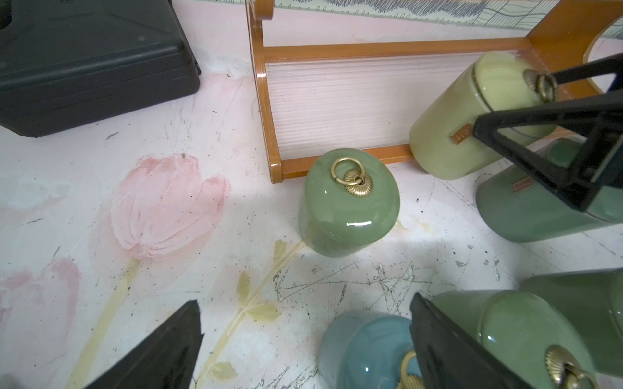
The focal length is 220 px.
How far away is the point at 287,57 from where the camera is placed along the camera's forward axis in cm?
30.2

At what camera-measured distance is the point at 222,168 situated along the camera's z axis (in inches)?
9.63

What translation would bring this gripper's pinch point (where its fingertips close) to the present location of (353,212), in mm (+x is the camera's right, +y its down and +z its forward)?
(32, -35, 56)

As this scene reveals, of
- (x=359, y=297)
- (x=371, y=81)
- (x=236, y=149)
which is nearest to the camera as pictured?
(x=359, y=297)

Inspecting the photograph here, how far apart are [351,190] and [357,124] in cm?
16.0

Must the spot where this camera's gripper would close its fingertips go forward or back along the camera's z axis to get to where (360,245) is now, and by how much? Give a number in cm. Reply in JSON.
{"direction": "forward", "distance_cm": 6.0}

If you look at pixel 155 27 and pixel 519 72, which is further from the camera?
pixel 155 27

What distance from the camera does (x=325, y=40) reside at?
352mm

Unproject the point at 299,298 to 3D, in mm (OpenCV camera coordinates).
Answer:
(-8, 95, 203)

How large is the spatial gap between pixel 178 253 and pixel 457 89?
287 mm

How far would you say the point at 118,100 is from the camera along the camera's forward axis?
0.239 metres

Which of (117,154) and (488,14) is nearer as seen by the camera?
(117,154)

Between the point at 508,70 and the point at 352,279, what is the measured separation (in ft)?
0.689

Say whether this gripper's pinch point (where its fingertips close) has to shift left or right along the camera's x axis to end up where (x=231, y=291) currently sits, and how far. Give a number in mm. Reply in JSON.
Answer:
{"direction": "left", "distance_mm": 69}

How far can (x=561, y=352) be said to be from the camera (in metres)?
0.128

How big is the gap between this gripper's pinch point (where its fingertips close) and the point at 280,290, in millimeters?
118

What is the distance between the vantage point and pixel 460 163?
218 mm

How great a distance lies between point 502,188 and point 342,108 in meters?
0.203

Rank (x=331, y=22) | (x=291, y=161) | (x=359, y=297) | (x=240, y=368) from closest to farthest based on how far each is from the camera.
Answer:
(x=240, y=368)
(x=359, y=297)
(x=291, y=161)
(x=331, y=22)

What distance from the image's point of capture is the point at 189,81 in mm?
260

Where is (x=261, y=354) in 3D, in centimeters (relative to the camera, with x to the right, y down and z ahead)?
(-3.8, 13.0, 18.3)

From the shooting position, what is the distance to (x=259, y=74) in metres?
0.229

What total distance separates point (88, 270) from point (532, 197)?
0.414 m

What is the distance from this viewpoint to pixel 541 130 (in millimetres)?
164

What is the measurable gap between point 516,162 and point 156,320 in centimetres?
30.6

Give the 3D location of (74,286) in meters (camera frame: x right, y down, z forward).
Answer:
(-0.200, 0.079, 0.187)

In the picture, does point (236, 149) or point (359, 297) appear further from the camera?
point (236, 149)
